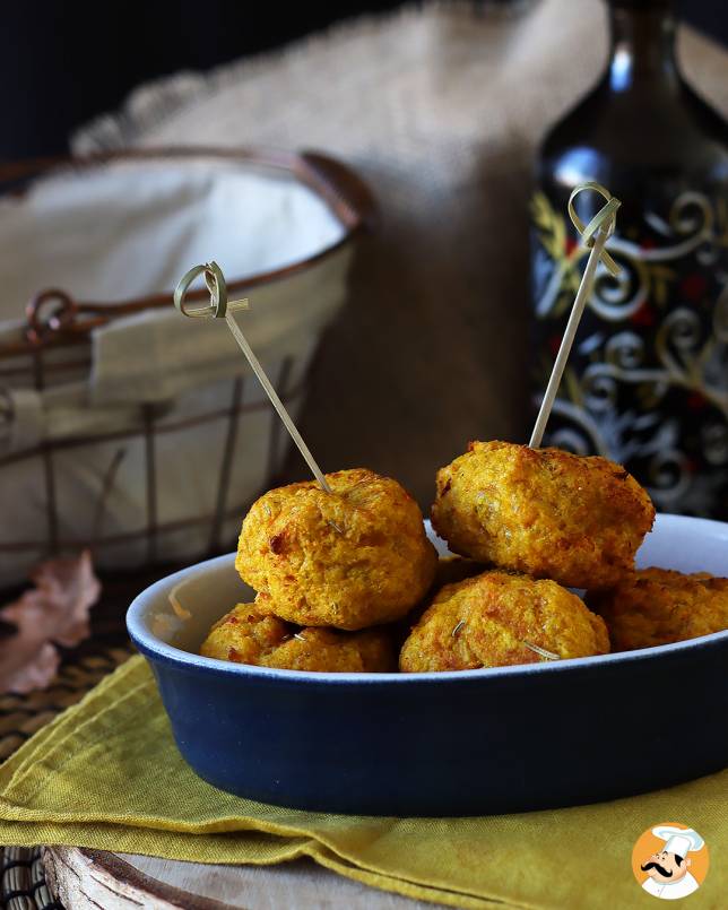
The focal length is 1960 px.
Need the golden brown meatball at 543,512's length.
1.8in.

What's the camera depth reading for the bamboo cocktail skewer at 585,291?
17.6in.

